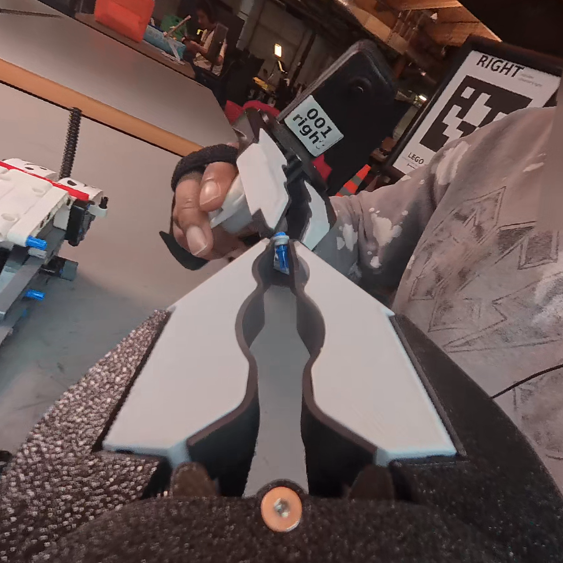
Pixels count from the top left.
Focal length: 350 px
At what distance from the camera does the small blue pin seen at (x=281, y=256) appear in cm?
=> Depth: 14.3cm.
How far does the spot at (x=450, y=268) lie from the point of view of this shot in cm?
=> 32.7cm.
Give me the depth of the spot at (x=201, y=187). Give it in cm.
=> 20.1cm or so.
From where this photo was taken, how far away is the spot at (x=439, y=309) in cm?
=> About 31.5cm from the camera.
Of the two, the spot at (x=440, y=102) and the spot at (x=27, y=129), which one is farther back?
=> the spot at (x=440, y=102)
Which of these two is further from the camera: the spot at (x=174, y=83), the spot at (x=199, y=16)?
=> The spot at (x=199, y=16).
